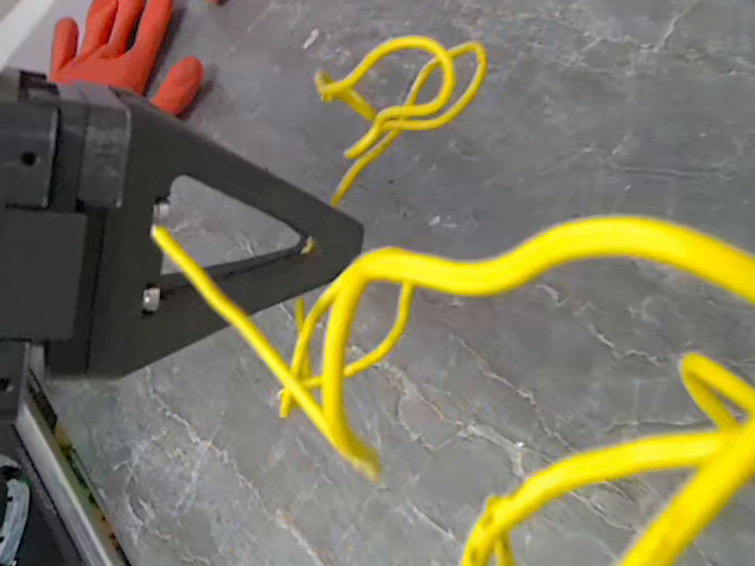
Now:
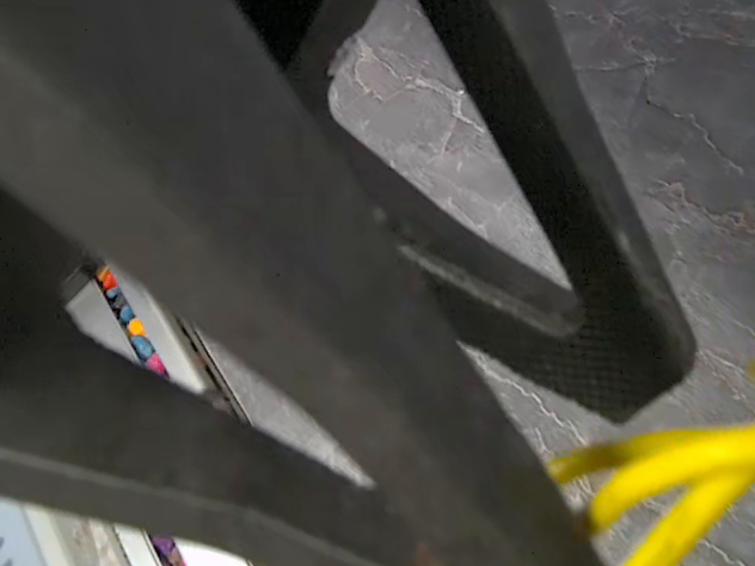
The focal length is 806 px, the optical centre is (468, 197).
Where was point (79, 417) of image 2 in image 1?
moved
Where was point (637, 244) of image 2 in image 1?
moved
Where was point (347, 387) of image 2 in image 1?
moved
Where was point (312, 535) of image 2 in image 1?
moved
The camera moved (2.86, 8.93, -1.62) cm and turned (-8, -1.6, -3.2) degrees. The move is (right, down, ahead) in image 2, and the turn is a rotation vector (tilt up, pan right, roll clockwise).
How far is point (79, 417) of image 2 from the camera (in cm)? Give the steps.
Same point in image 1: it moved, so can't triangulate
Estimated depth: about 8.0 cm
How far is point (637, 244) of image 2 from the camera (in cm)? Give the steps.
Same point in image 1: it moved, so can't triangulate
Estimated depth: about 9.4 cm
